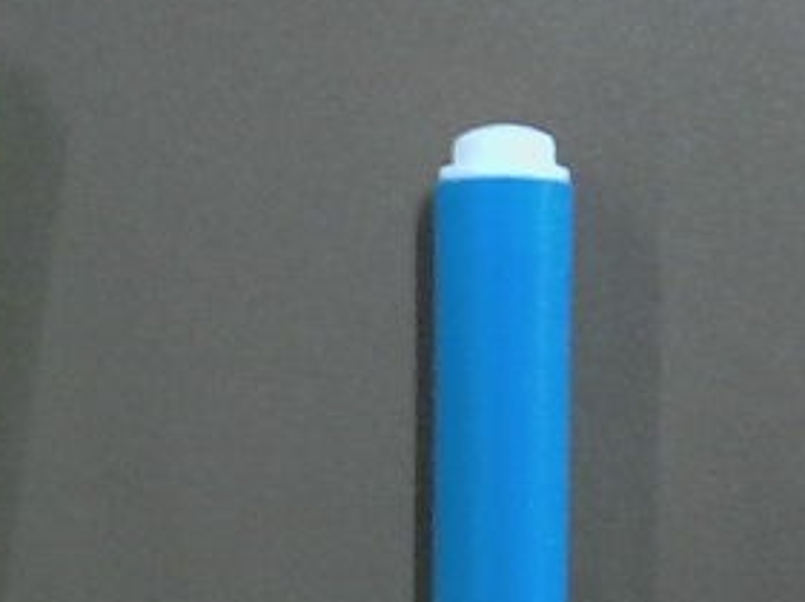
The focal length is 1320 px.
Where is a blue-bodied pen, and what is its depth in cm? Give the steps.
Location: (497, 560)
Opposite edges: (430, 555), (568, 557)
Apparent size = √((568 - 430)² + (557 - 555)²) = 138 px
True size ≈ 1.6 cm
Distance from the camera = focal length × true size / apparent size = 1320 × 1.6 / 138 = 15.3 cm
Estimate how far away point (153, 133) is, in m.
0.16
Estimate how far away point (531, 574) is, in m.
0.15
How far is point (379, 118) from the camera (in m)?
0.16
